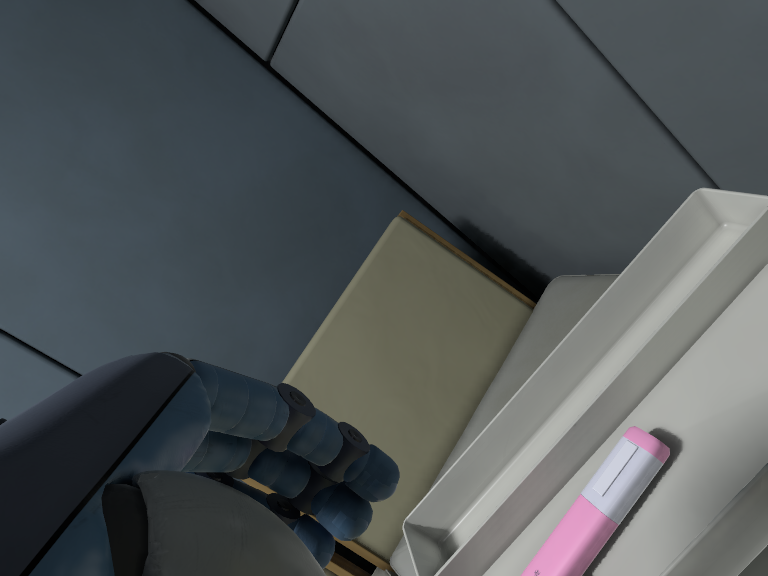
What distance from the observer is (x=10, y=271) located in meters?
1.173

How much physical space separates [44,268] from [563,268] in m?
1.256

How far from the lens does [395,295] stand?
1.273 m

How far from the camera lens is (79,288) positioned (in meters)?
1.224

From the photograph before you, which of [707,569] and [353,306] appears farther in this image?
[353,306]

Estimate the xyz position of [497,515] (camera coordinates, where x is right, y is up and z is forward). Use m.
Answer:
(0.057, -0.114, 0.269)

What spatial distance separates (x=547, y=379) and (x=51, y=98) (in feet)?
4.334

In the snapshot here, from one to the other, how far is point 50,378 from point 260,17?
940 mm

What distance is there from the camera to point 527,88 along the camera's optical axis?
0.909 metres

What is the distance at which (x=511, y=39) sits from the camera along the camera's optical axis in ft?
2.740

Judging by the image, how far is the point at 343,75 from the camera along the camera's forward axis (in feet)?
3.970

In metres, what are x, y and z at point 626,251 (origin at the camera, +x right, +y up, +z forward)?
(0.531, 0.080, 1.170)

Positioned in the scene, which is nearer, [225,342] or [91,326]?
[91,326]

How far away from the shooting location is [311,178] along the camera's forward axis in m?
1.429

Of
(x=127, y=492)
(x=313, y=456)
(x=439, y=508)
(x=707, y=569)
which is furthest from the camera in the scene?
(x=439, y=508)

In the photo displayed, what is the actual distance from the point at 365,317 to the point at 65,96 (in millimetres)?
847

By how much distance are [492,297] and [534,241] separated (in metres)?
0.196

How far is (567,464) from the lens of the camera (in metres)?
0.268

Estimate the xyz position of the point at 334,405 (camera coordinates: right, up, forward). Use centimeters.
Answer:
(-11.2, -26.7, 121.1)

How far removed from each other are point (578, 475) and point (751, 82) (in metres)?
0.648

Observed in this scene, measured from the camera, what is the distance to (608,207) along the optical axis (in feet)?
3.506

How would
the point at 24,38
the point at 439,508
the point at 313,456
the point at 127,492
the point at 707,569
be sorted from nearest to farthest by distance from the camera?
the point at 127,492
the point at 313,456
the point at 707,569
the point at 439,508
the point at 24,38

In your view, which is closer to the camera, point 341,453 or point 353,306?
point 341,453
